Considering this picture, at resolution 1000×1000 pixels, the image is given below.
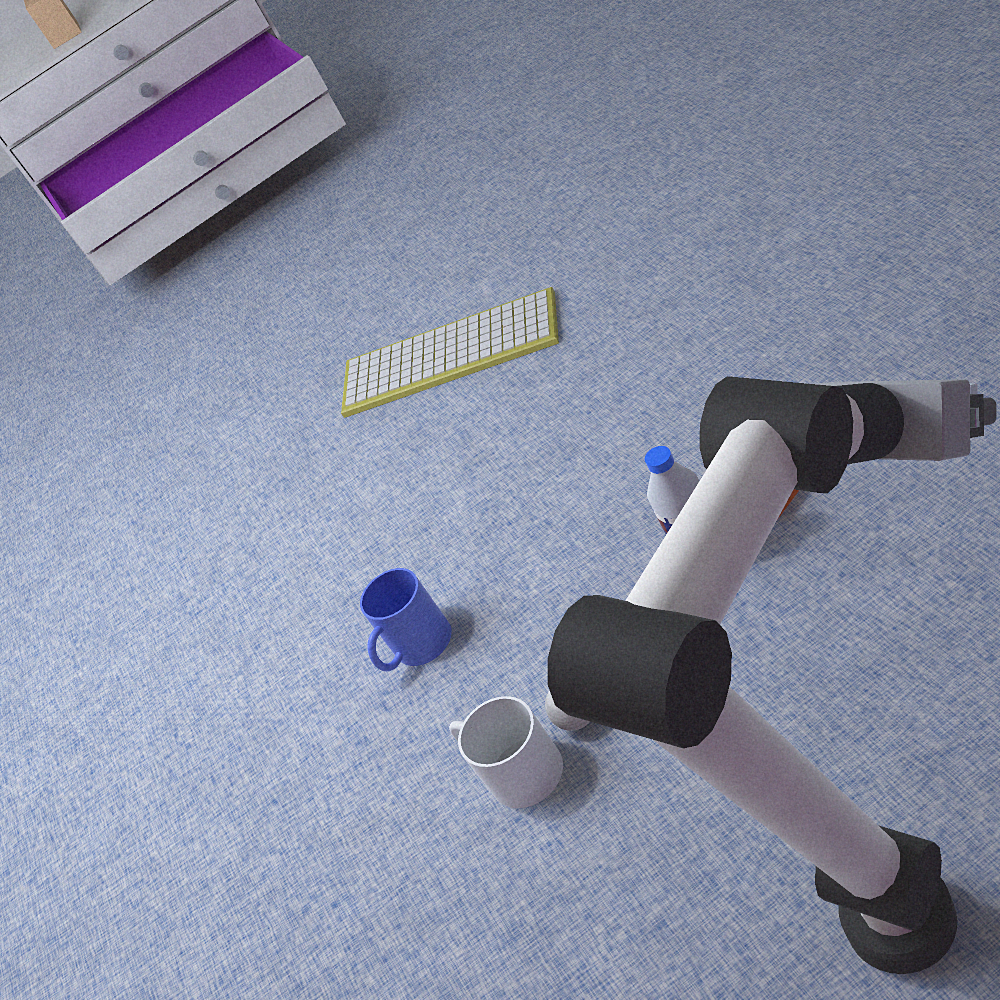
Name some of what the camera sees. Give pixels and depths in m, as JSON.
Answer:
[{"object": "keyboard", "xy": [450, 352], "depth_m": 2.070}]

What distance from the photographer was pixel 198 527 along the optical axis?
2060 millimetres

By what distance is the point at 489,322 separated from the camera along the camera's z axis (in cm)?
208.2

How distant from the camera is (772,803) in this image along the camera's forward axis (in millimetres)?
922

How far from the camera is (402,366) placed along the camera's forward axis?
6.880 feet

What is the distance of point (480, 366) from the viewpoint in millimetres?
2028

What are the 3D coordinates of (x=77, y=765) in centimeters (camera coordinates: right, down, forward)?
(-56.6, 35.6, 180.9)

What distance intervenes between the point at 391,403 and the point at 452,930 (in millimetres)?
904

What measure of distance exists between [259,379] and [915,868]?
147.2 cm

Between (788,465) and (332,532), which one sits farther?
(332,532)

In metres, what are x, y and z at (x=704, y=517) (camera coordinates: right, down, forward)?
(0.129, 0.011, 0.853)

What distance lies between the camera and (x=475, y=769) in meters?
1.44

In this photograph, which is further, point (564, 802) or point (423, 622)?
point (423, 622)

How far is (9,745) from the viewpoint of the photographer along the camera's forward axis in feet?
6.21

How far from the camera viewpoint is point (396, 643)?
1.65 m

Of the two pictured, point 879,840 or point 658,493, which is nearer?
point 879,840

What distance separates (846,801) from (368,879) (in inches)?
25.60

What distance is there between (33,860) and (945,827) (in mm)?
1121
